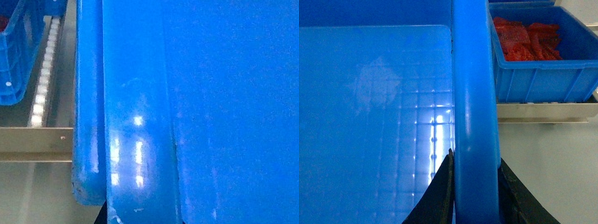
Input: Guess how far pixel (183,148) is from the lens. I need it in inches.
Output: 10
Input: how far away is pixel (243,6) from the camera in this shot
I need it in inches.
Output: 12
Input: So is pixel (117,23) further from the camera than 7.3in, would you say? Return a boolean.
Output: False
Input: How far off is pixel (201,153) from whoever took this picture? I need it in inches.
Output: 10
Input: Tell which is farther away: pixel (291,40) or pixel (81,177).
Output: pixel (291,40)
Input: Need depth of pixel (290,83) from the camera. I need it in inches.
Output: 11
